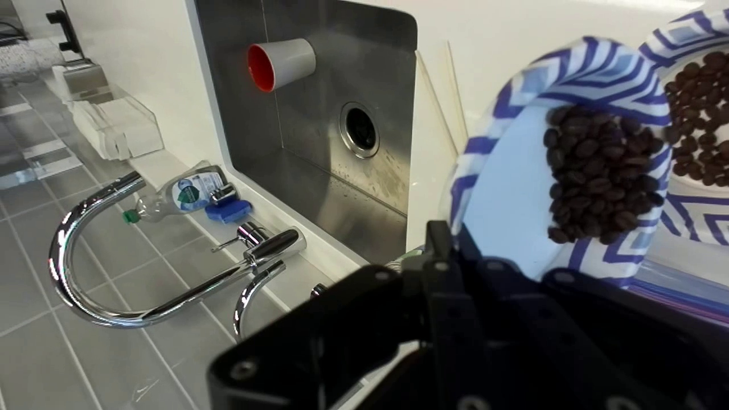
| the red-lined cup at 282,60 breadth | 8.4 centimeters |
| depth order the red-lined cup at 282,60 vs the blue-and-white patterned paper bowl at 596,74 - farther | the red-lined cup |
